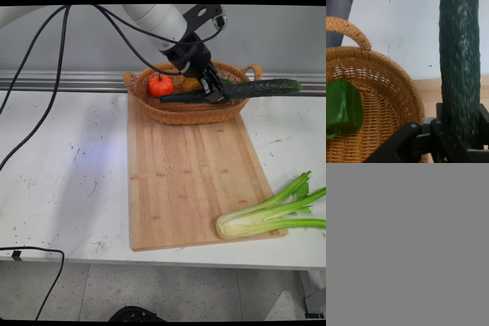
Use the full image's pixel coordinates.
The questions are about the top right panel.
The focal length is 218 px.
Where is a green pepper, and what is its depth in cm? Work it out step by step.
Location: (334, 110)
Edges: (335, 79), (335, 137)
Apparent span = 137 - 79 = 58 px
Real span ≈ 8.3 cm
Depth = focal length · real span / apparent span = 218 · 8.3 / 58 = 31.2 cm
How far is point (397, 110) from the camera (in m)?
0.353
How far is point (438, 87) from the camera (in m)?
0.388
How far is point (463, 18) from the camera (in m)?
0.143
